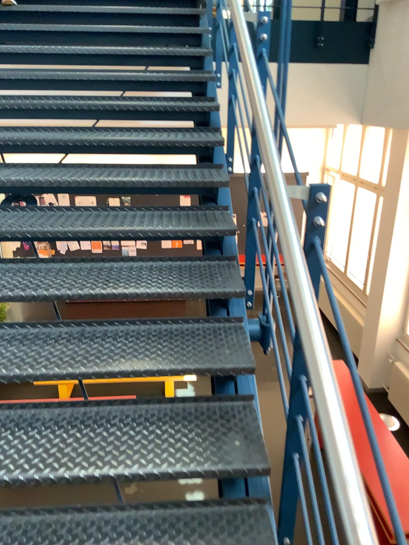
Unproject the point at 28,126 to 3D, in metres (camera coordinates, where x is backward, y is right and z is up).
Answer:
(-2.61, -1.02, 0.84)

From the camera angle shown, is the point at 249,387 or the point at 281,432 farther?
the point at 249,387

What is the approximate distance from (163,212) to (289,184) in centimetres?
99

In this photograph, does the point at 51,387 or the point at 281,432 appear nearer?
the point at 281,432

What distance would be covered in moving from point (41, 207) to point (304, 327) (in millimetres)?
1728

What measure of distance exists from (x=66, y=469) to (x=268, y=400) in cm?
67

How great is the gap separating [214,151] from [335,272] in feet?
5.21

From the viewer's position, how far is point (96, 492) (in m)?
1.37

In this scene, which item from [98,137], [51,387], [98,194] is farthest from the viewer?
[98,137]

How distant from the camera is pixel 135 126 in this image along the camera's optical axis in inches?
105

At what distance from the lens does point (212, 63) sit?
309 cm

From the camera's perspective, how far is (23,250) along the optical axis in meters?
2.03

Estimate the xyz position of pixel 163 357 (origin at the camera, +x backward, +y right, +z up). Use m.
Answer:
(-1.66, -0.15, -0.31)

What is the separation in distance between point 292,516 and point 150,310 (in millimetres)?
881

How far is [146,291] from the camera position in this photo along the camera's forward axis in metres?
1.81

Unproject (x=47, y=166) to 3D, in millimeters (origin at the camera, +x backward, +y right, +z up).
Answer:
(-2283, -790, 531)

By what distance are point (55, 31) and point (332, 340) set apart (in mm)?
3401

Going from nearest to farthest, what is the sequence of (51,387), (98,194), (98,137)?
(51,387) < (98,194) < (98,137)

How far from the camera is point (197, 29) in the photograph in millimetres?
3433

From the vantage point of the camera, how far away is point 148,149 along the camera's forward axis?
2.54m

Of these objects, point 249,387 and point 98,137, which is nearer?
point 249,387

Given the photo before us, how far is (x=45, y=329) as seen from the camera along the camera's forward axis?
181cm

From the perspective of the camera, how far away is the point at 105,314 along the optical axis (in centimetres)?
182
